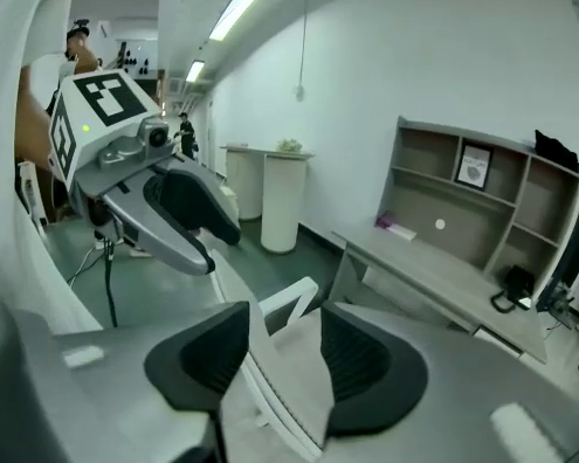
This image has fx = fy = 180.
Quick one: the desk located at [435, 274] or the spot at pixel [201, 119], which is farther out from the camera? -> the spot at pixel [201, 119]
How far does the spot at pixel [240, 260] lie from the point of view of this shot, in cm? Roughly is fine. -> 125 cm
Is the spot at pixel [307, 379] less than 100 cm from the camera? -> yes
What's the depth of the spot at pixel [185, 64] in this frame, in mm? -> 2420 mm
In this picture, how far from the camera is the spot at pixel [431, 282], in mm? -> 541 mm
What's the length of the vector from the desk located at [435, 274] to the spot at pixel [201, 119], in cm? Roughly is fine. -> 615 cm
